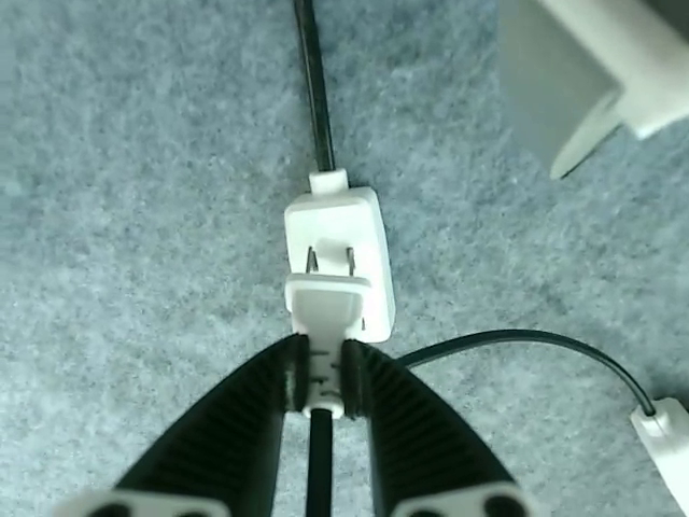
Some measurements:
- What's the camera-distance offset of the spot at pixel column 412, row 298 beyond the white socket at column 361, row 221 in m? Leave out the unit.
= 0.028
- What's the camera-distance offset of the spot at pixel column 107, row 203 beyond the spot at pixel column 366, row 50 in m? Leave out the unit.
= 0.029
- What's the camera-distance offset of the spot at pixel column 325, row 135 beyond the spot at pixel column 427, row 471 in m? Leave out the unit.
= 0.065
- What's the camera-distance offset of the spot at pixel column 261, row 264 beyond the spot at pixel column 118, row 74 in m? Leave out the unit.
= 0.024
- Please give distance of the white socket at column 361, row 221 from the spot at pixel column 427, row 471. In m, please. Leave out the unit.
= 0.079
